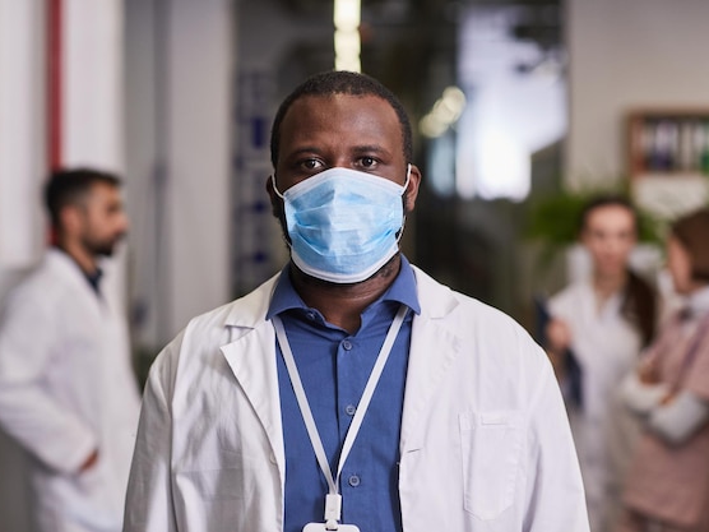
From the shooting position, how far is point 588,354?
12.9 ft

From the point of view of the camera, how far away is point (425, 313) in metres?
1.62

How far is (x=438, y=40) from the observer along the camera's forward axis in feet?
28.9

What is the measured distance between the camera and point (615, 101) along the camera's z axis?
7.29 meters

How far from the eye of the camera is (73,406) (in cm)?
344

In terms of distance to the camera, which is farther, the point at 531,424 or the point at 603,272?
the point at 603,272

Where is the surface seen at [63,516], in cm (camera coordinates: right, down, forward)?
(-90, 77, 329)

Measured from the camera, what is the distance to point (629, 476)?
3743mm

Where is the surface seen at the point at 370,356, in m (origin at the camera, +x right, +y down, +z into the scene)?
(0.02, 0.13, 1.57)

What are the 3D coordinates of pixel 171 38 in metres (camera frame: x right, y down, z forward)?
(-1.29, -1.61, 7.55)

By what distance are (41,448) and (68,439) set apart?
0.08 metres

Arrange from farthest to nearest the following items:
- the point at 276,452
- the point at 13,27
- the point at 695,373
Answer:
the point at 13,27
the point at 695,373
the point at 276,452

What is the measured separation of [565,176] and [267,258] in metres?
2.27

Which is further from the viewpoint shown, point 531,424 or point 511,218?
point 511,218

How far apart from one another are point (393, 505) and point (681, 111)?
602cm

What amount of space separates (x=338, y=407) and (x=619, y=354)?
102 inches

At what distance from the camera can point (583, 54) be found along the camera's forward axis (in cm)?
737

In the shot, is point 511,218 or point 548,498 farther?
point 511,218

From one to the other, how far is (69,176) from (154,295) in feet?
12.7

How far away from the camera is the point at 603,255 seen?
4.04 metres

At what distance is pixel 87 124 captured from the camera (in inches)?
189

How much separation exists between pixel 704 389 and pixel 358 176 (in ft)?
7.45

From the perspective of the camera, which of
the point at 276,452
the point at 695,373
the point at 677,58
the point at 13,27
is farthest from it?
the point at 677,58
